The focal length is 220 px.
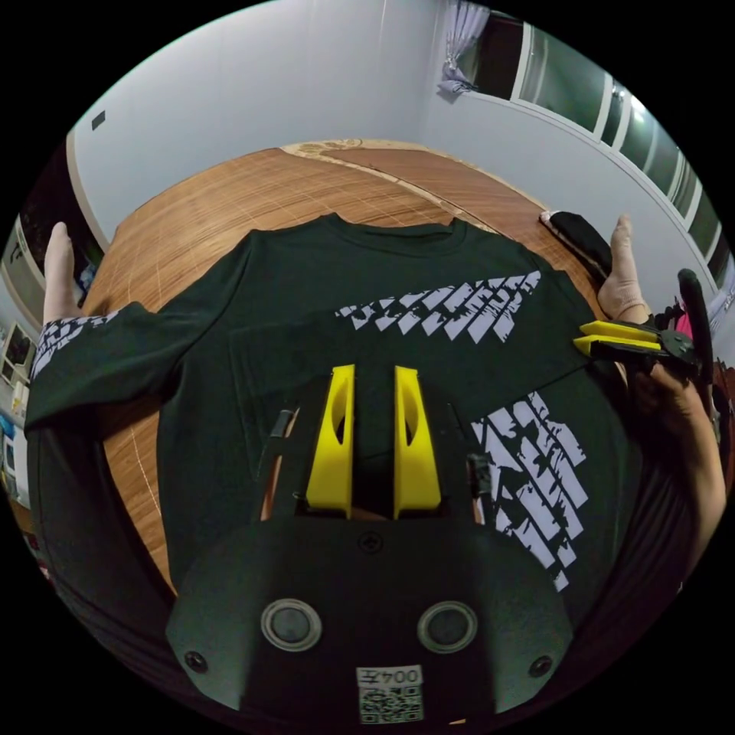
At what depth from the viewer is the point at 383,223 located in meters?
0.316

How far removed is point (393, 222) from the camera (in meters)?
0.320

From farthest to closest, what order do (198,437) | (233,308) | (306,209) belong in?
(306,209) > (233,308) > (198,437)

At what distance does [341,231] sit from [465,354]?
253 millimetres

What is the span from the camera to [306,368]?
0.192 metres

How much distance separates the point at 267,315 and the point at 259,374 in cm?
7.0

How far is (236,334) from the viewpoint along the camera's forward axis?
0.197m

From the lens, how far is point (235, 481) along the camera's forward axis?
0.475ft

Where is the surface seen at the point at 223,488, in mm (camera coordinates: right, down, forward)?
(-123, 95, 141)

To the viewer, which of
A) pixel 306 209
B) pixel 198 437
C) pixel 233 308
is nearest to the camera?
pixel 198 437

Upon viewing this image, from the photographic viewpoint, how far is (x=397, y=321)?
22.3cm

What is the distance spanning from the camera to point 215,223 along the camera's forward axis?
1.009 ft

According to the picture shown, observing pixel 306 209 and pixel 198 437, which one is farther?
pixel 306 209

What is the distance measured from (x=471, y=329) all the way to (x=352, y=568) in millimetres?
242

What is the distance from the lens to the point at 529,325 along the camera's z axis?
241mm

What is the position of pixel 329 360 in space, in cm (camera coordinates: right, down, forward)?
(-3.9, -1.2, 19.6)

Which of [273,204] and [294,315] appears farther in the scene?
[273,204]

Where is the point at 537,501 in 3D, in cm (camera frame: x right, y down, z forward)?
(16.3, 12.5, 15.1)

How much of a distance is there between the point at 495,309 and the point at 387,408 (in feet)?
0.638

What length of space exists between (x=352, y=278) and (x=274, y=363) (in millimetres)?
136

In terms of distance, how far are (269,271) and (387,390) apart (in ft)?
0.682

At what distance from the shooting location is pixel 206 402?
16.6 centimetres
